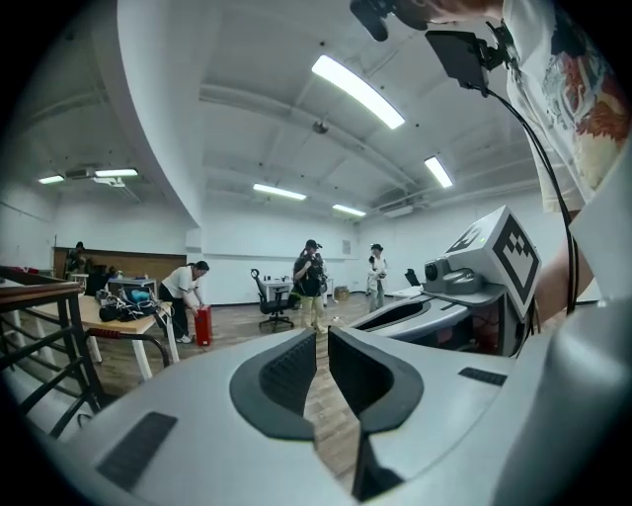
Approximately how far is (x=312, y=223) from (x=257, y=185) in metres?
2.658

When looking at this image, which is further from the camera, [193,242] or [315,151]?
[193,242]

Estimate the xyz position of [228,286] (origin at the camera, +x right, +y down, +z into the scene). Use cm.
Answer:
(-268.1, 97.1, 390.5)

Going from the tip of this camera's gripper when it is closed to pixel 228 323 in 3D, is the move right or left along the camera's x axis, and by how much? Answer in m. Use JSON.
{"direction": "left", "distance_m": 1.896}

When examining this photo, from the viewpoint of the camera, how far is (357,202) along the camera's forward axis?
4849 millimetres

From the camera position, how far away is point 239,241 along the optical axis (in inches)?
160.96

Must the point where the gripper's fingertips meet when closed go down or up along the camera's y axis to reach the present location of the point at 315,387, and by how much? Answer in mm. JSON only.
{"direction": "down", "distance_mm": 1250}

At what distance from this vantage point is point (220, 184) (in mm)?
3465

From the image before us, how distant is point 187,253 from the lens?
3.299 metres

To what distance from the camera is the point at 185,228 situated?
330.1 centimetres

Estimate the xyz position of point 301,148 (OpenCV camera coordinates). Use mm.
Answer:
(-395, -2119, 2690)

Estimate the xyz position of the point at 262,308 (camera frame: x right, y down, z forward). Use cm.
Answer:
(-109.6, 104.7, 259.5)

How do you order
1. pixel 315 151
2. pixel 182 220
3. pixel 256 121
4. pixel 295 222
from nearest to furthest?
pixel 256 121 < pixel 315 151 < pixel 182 220 < pixel 295 222

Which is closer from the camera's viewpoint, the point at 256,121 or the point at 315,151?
the point at 256,121

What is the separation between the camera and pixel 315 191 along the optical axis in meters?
3.982

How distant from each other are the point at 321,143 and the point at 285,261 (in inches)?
138.19

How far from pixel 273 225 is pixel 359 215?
3.380 metres

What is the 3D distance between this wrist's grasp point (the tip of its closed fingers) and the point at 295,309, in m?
4.154

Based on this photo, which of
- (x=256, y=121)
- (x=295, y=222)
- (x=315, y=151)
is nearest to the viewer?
(x=256, y=121)

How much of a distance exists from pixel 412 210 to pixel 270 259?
4.790m

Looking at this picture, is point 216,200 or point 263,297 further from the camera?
point 216,200

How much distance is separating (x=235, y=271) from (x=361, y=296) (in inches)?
174.80

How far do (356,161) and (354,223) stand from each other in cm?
348.5

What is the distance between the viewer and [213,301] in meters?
3.646

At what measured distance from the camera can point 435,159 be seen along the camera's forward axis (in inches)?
73.81

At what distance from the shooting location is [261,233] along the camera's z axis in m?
4.432

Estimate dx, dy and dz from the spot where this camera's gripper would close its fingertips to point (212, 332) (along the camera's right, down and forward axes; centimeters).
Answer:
(-192.0, 136.0, 202.2)
